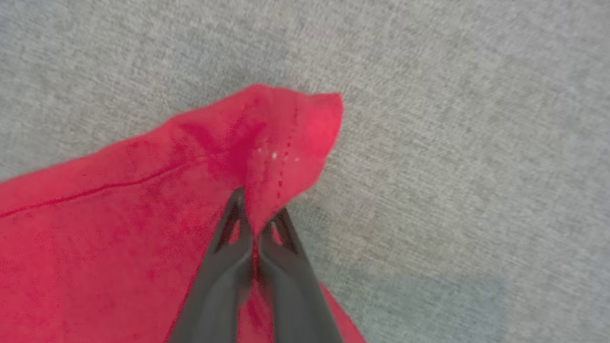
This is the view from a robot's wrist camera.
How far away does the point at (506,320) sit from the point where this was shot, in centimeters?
roughly 13.1 centimeters

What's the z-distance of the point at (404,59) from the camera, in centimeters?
roughly 11.4 centimeters

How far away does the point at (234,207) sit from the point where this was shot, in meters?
roughly 0.096 meters

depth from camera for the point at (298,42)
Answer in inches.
roughly 4.2 inches

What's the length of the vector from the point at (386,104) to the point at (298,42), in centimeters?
roughly 3.3 centimeters

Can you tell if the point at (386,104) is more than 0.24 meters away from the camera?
no

